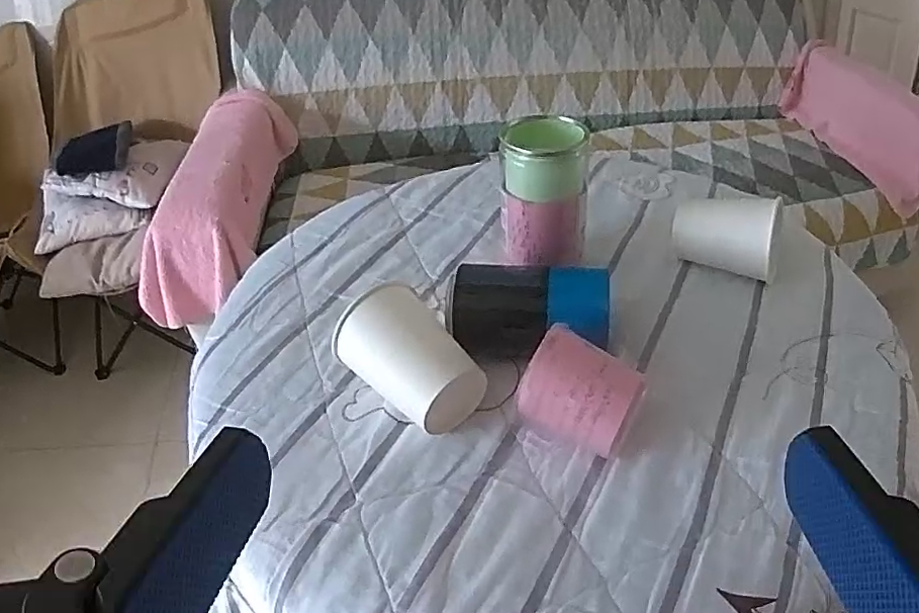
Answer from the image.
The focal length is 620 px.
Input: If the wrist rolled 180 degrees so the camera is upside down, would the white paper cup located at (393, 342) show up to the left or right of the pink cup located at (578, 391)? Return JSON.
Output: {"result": "right"}
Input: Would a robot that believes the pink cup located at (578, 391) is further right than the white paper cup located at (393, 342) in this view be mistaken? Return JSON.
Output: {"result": "no"}
